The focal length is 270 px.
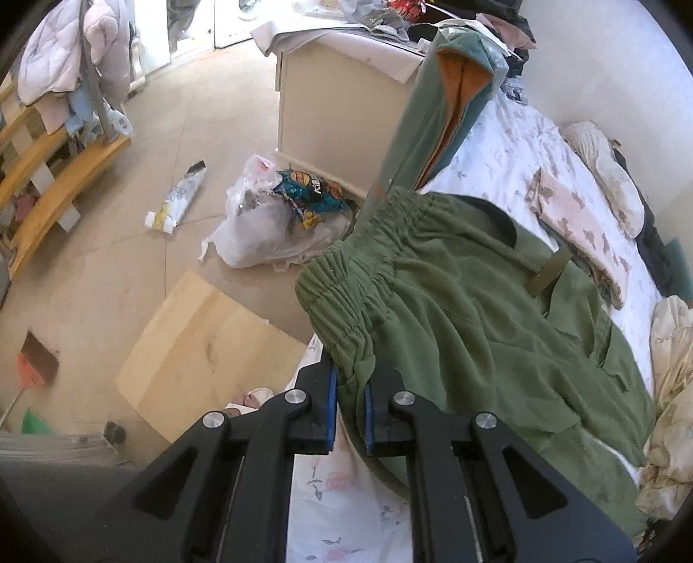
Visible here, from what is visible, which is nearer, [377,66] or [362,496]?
[362,496]

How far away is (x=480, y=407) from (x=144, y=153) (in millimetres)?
1341

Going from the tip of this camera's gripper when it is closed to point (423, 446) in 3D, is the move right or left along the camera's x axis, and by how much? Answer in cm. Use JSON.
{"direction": "right", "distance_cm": 1.9}

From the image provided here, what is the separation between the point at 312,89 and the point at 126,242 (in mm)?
745

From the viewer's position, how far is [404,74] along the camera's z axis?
37.3 cm

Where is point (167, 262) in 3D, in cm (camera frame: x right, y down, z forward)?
(-53.7, -4.6, 66.5)

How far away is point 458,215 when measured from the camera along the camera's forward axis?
28.9cm

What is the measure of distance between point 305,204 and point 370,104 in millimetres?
305

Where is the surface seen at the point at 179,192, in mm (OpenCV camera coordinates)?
(-554, -284, 722)

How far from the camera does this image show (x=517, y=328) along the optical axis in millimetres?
259

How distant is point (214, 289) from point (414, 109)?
532 millimetres

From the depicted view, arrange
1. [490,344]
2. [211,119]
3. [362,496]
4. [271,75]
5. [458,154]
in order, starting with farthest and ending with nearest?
[271,75]
[211,119]
[458,154]
[490,344]
[362,496]

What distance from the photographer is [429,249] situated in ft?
0.890

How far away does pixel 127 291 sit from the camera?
603mm

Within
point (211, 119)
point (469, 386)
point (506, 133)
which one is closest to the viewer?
point (469, 386)

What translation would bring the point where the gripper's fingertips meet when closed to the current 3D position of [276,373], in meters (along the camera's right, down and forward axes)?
(-0.147, 0.164, 0.384)

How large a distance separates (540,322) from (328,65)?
600 millimetres

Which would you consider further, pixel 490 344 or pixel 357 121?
pixel 357 121

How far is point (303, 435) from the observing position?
6.5 cm

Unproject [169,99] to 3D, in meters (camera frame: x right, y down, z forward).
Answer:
(-0.998, -1.001, 0.985)

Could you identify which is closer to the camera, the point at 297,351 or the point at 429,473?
the point at 429,473

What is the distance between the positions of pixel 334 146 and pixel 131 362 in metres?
0.729

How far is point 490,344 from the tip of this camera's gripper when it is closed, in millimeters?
193

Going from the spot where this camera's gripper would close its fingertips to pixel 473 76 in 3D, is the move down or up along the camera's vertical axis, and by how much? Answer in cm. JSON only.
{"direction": "up", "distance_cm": 24.2}

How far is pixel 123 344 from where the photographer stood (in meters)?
0.546

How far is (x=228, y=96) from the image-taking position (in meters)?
1.042

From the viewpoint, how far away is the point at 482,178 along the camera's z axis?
35.4 cm
